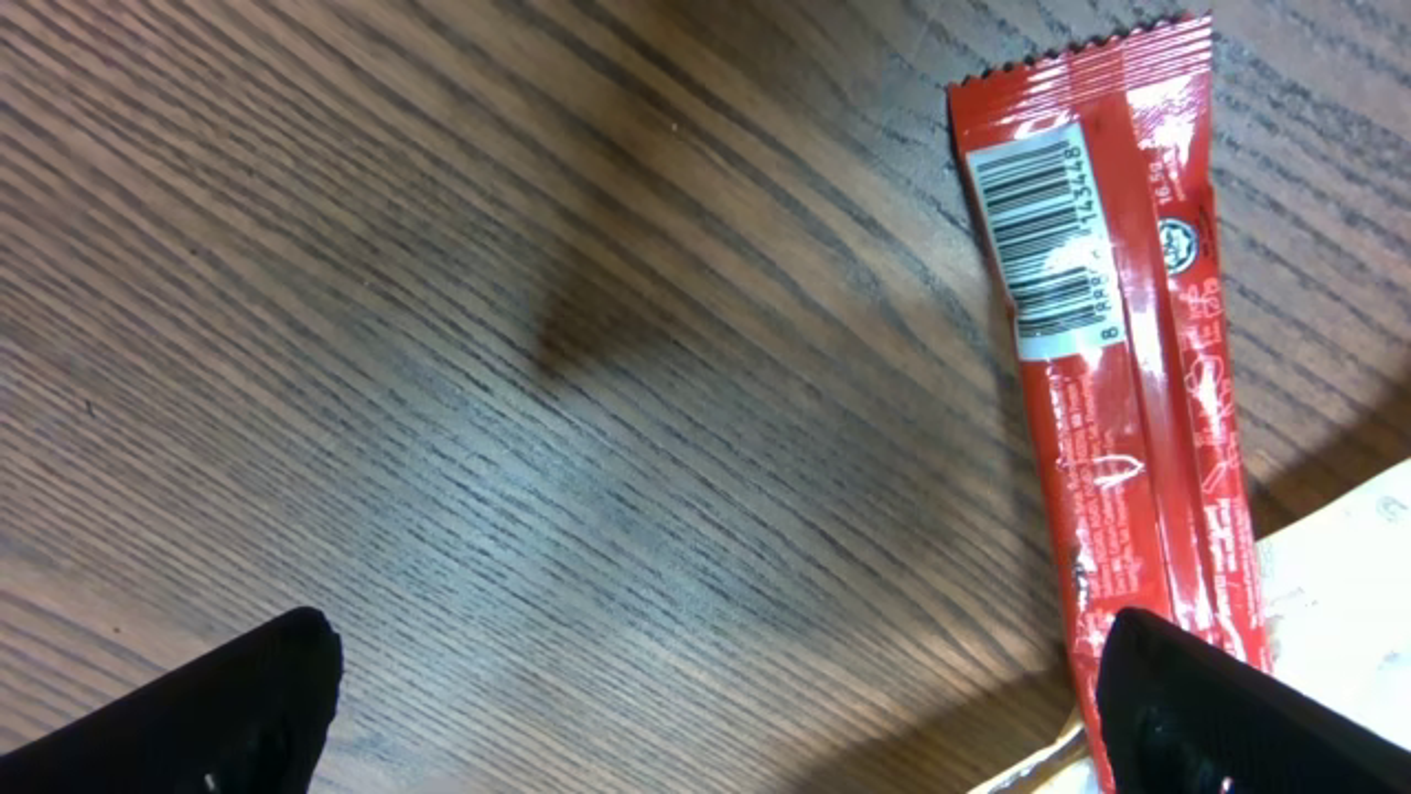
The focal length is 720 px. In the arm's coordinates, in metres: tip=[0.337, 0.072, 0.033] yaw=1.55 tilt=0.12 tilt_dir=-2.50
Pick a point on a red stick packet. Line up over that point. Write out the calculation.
Red stick packet: at (1081, 124)
Where the gripper would land: (720, 503)
Gap right in the picture ≈ 0.051 m
Gap up in the picture ≈ 0.067 m
Picture right, in the arm's axes = (cos(yaw), sin(yaw)) = (cos(1.55), sin(1.55)) = (0.021, 1.000)
Picture up, in the arm's axes = (-sin(yaw), cos(yaw)) = (-1.000, 0.021)
Move = gap right × picture right + gap up × picture up = 0.051 × (0.021, 1.000) + 0.067 × (-1.000, 0.021) = (-0.066, 0.052) m
Goal = tip + move = (0.337, 0.072) + (-0.066, 0.052) = (0.271, 0.124) m
Distance to move = √((-0.066)² + 0.052²) = 0.084 m
Lined up before the move (within 0.02 m)? 0.084 ≥ 0.02, so no
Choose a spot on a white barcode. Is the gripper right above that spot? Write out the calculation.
White barcode: at (1030, 175)
Where the gripper would land: (720, 503)
Gap right in the picture ≈ 0.045 m
Gap up in the picture ≈ 0.060 m
Picture right, in the arm's axes = (cos(yaw), sin(yaw)) = (cos(1.55), sin(1.55)) = (0.021, 1.000)
Picture up, in the arm's axes = (-sin(yaw), cos(yaw)) = (-1.000, 0.021)
Move = gap right × picture right + gap up × picture up = 0.045 × (0.021, 1.000) + 0.060 × (-1.000, 0.021) = (-0.059, 0.046) m
Goal = tip + move = (0.337, 0.072) + (-0.059, 0.046) = (0.278, 0.118) m
Distance to move = √((-0.059)² + 0.046²) = 0.075 m
Lined up (within 0.02 m)? 0.075 ≥ 0.02, so no
